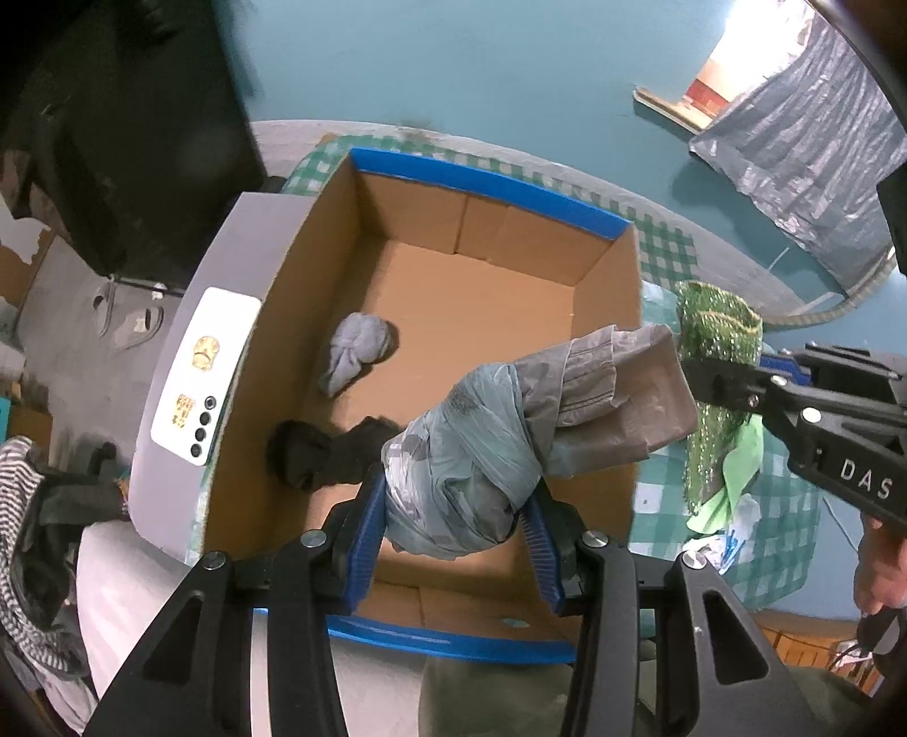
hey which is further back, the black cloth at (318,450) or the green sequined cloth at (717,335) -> The black cloth
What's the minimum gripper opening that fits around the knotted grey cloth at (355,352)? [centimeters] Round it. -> Approx. 6 cm
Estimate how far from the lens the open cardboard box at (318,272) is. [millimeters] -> Approx. 235 mm
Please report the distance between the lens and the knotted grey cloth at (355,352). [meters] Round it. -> Approx. 0.26 m
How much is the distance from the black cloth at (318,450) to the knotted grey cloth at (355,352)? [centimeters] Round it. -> Approx. 8 cm
